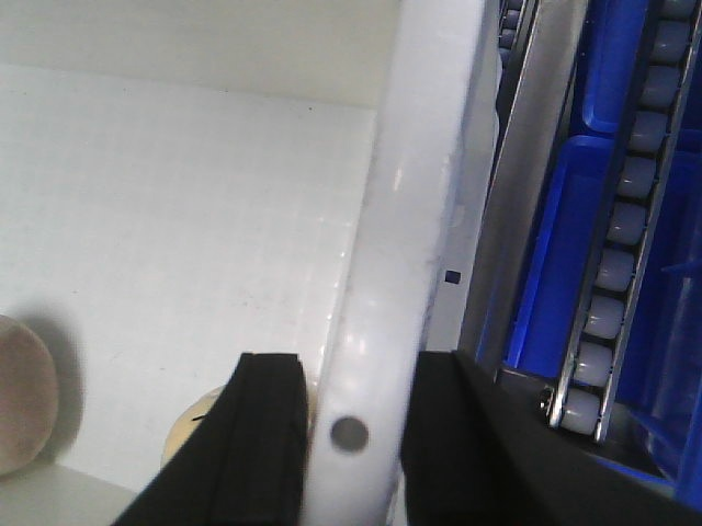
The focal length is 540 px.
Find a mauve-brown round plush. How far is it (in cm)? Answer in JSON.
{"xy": [27, 372], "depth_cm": 32.0}
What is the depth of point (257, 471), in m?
0.076
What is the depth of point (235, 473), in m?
0.075
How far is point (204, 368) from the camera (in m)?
0.341
